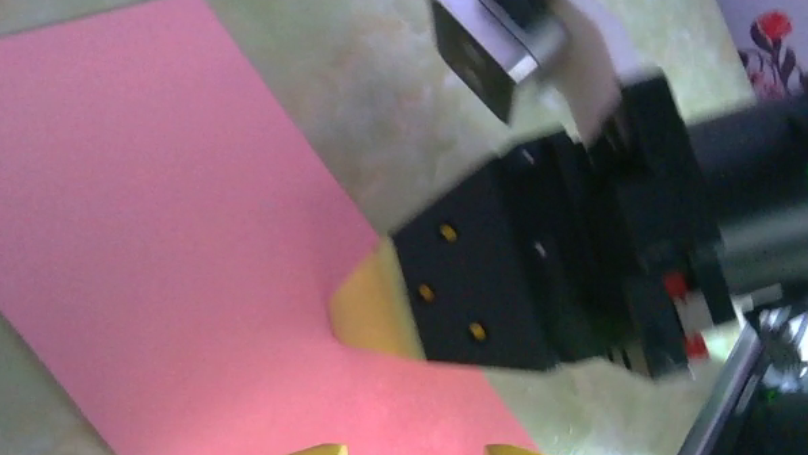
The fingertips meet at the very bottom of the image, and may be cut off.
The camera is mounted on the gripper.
Tell me the horizontal and vertical moves to align the end effector with the pink paper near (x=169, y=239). Roughly is fine.
Answer:
left by 8 cm, then up by 0 cm
Still short of the pink paper after the jaws advance 3.9 cm straight ahead?
Answer:
yes
